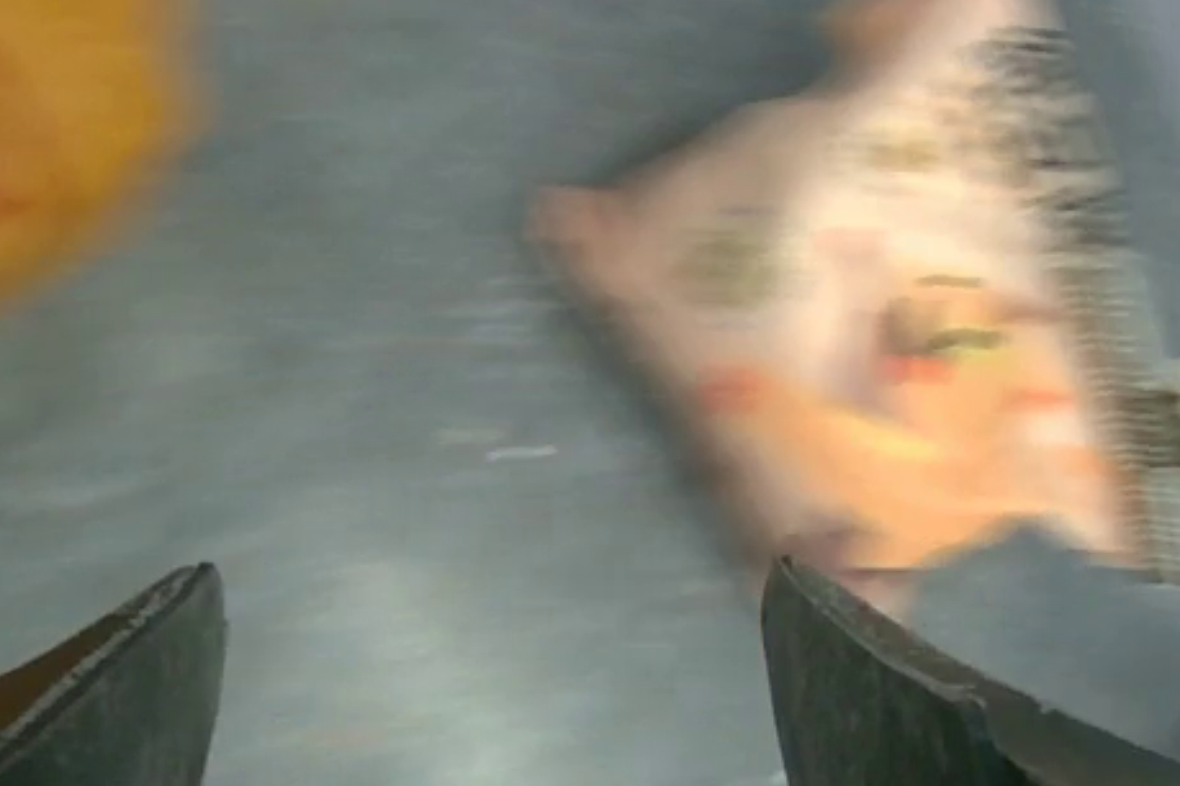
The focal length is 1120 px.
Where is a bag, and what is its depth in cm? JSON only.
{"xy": [857, 273], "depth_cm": 42.3}
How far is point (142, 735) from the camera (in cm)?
11.2
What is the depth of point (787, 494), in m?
0.471
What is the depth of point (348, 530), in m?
0.443
